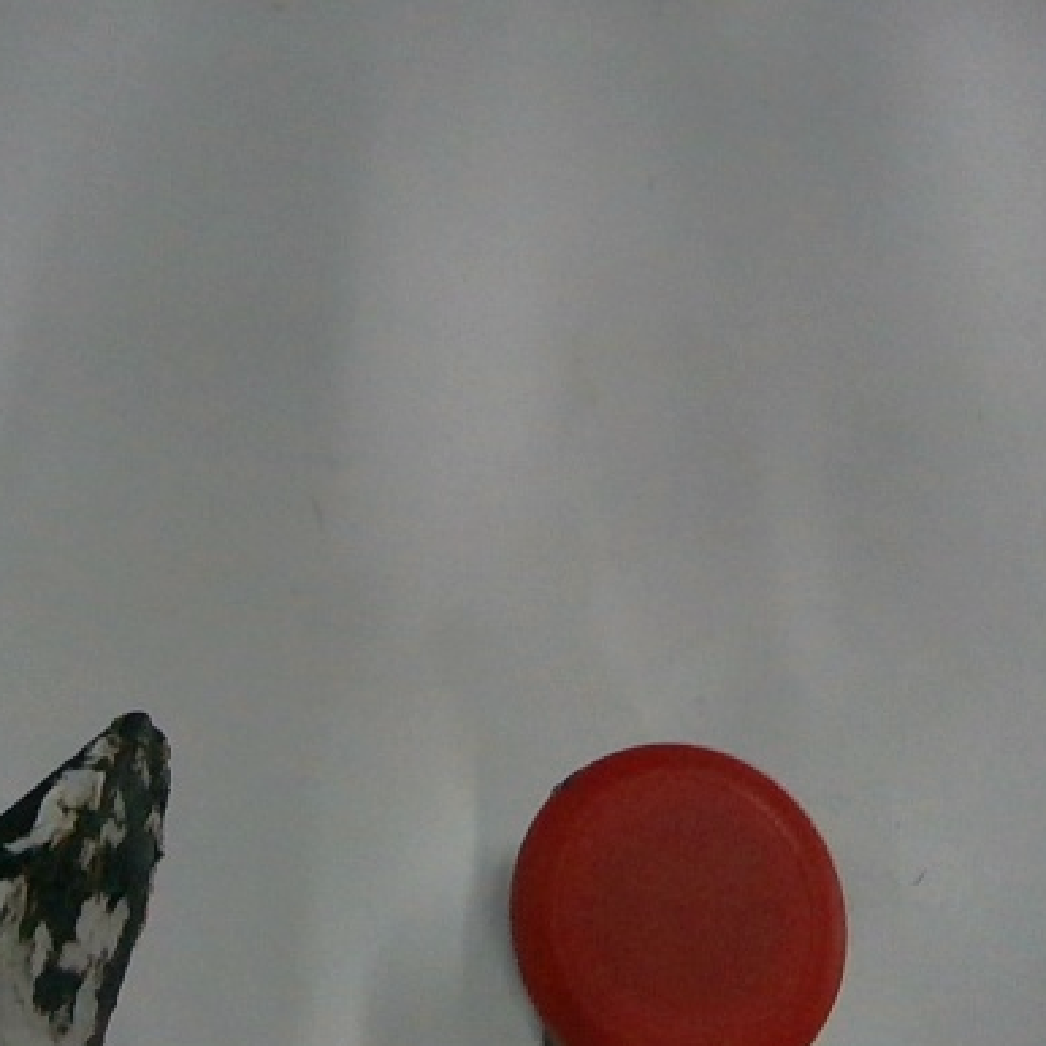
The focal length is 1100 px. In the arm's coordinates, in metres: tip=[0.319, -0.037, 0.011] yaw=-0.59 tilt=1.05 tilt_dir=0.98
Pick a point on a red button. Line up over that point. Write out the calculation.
Red button: at (678, 919)
Where the gripper would land: (608, 830)
Gap right in the picture ≈ 0.008 m
Gap up in the picture ≈ -0.010 m
Picture right, in the arm's axes = (cos(yaw), sin(yaw)) = (cos(-0.59), sin(-0.59)) = (0.831, -0.556)
Picture up, in the arm's axes = (-sin(yaw), cos(yaw)) = (0.556, 0.831)
Move = gap right * picture right + gap up * picture up = 0.008 * (0.831, -0.556) + (-0.010) * (0.556, 0.831) = (0.001, -0.013) m
Goal = tip + move = (0.319, -0.037) + (0.001, -0.013) = (0.320, -0.050) m
Distance to move = sqrt(0.001^2 + (-0.013)^2) = 0.013 m
Already lined up (within 0.02 m)? 0.013 < 0.02, so yes
